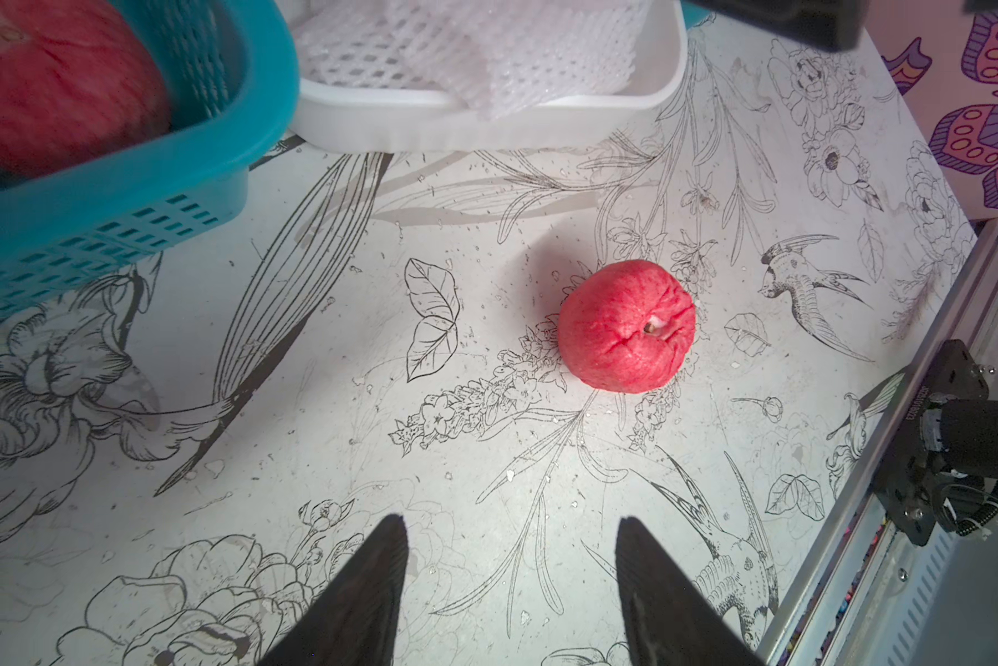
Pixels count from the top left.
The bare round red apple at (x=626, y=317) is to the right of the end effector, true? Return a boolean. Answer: True
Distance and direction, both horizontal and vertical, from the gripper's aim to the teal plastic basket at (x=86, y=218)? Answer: 103 mm left, then 70 mm up
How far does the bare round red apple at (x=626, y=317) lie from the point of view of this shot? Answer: Approximately 184 mm
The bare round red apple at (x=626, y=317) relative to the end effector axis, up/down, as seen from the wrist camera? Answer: 9 mm up
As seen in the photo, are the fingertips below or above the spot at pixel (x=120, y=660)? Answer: Above
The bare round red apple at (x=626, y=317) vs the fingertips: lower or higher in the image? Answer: Higher
